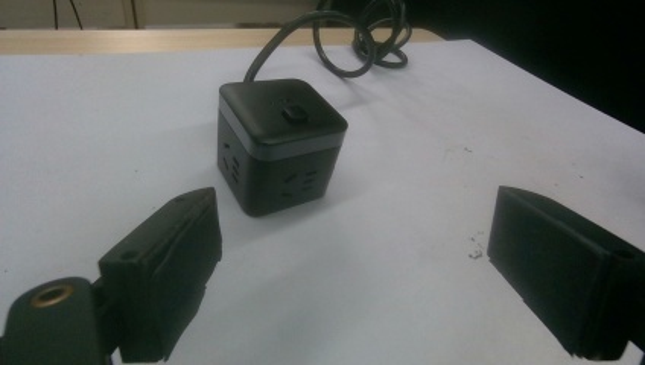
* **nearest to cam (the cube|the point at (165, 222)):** the point at (165, 222)
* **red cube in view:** nope
